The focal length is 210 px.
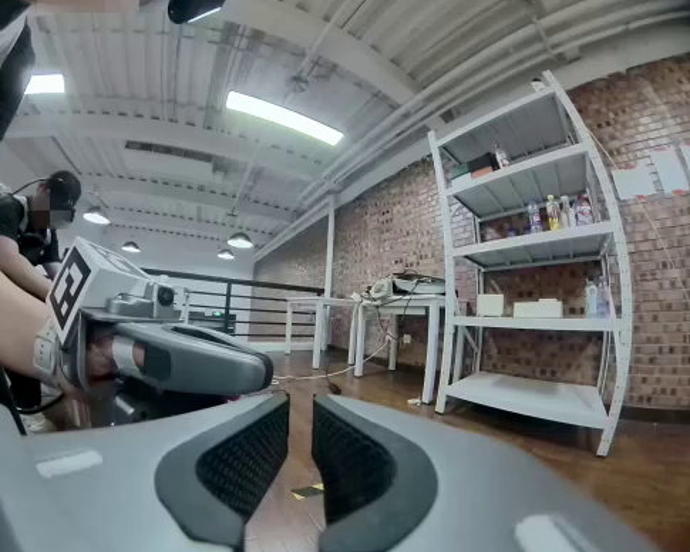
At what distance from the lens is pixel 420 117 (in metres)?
1.803

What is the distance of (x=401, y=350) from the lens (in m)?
2.008

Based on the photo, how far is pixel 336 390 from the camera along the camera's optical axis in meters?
1.394

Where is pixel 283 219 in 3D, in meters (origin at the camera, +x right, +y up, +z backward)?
(-1.173, 1.118, -4.046)

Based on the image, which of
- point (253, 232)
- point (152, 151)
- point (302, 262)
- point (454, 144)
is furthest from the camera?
point (253, 232)

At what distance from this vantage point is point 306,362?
211.6cm

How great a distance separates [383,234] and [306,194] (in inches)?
61.47

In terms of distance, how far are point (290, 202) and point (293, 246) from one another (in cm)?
88.5

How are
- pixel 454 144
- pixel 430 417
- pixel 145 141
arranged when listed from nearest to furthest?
pixel 430 417, pixel 454 144, pixel 145 141

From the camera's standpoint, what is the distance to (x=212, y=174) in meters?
2.616

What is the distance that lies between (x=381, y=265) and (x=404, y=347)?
0.919 meters

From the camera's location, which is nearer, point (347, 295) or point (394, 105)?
point (394, 105)

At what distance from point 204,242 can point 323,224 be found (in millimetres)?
3089

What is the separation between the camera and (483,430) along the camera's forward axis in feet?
2.882

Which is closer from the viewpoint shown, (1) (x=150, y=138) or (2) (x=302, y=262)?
(1) (x=150, y=138)

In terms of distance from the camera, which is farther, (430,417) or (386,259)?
(386,259)

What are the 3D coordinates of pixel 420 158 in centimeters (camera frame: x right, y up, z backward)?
(82.6, 124.1, -215.9)

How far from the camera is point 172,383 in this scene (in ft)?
0.293

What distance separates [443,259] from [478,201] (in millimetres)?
605

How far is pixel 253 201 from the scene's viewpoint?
3675mm

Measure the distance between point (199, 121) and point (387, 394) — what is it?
3351 mm

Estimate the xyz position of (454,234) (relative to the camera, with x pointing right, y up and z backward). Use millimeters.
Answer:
(956, 367, -1822)

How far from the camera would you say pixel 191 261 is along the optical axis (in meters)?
4.206
